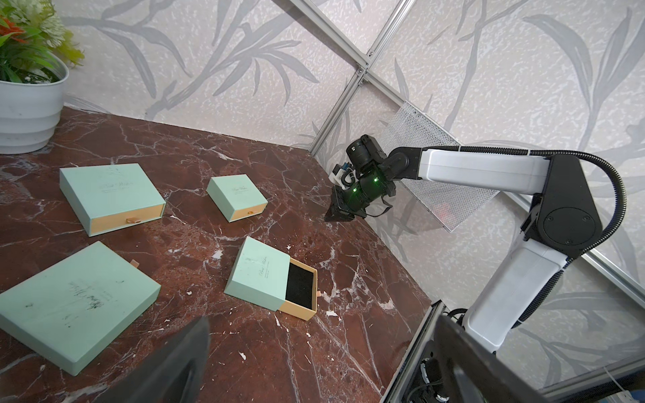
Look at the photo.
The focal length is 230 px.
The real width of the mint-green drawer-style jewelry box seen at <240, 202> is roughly 9.4 cm.
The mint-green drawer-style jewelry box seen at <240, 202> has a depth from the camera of 46.6 cm.
